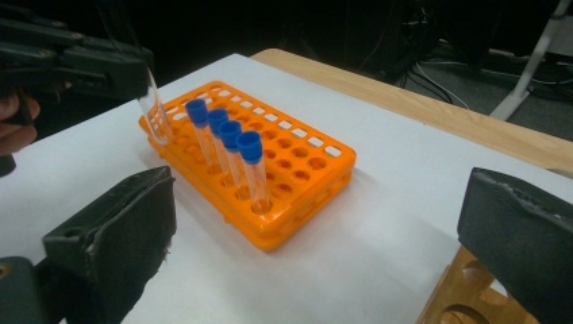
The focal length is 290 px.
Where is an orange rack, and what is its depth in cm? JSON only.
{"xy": [308, 161], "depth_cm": 27.4}
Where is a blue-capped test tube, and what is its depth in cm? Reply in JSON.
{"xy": [249, 145], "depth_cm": 19.5}
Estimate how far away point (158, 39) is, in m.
1.048
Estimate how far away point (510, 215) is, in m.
0.070
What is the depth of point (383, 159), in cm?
33.4
